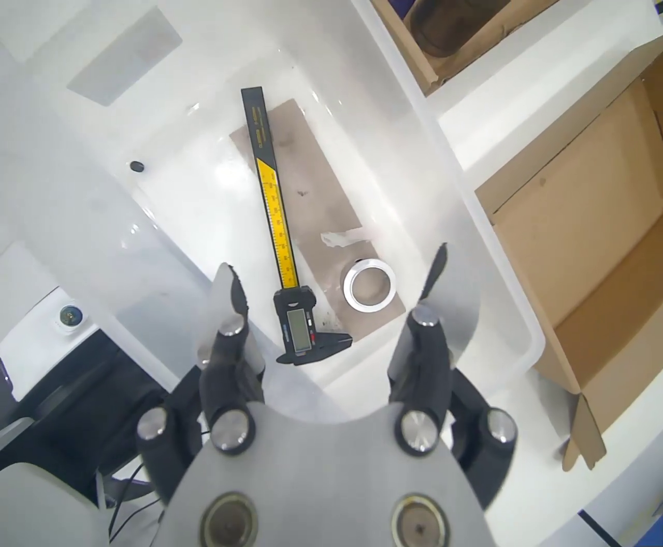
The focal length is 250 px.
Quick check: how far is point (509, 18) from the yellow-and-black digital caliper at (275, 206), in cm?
27.3 centimeters
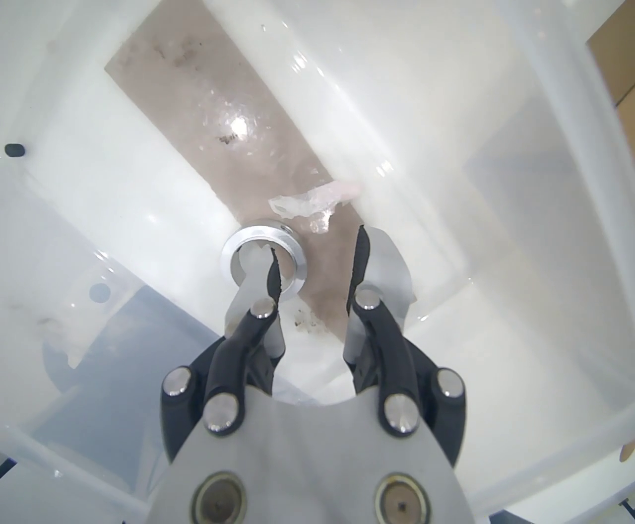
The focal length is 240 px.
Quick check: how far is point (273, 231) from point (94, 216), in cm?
11.2 centimeters
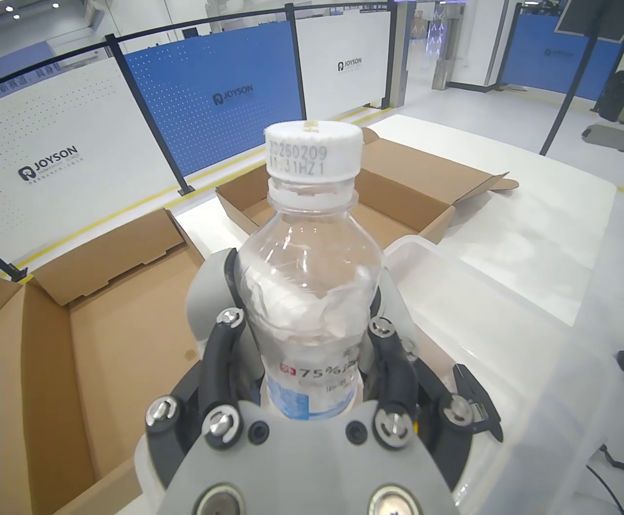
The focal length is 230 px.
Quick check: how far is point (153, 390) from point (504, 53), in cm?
527.6 centimeters
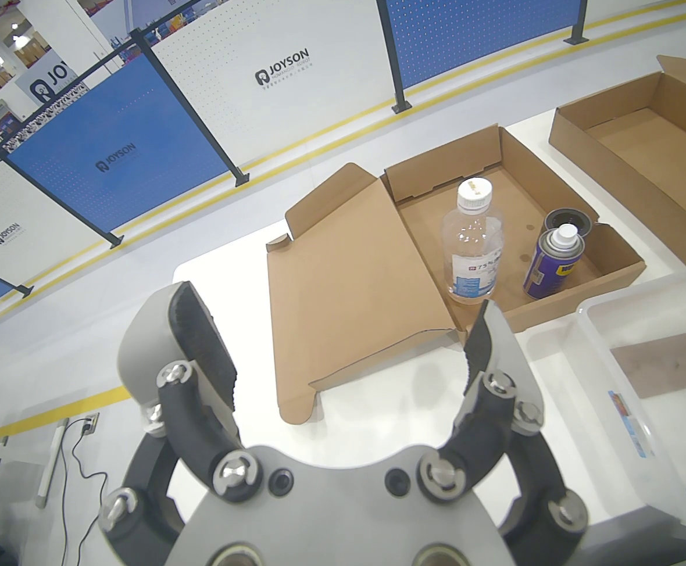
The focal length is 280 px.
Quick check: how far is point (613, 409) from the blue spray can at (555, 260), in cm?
15.3 centimeters
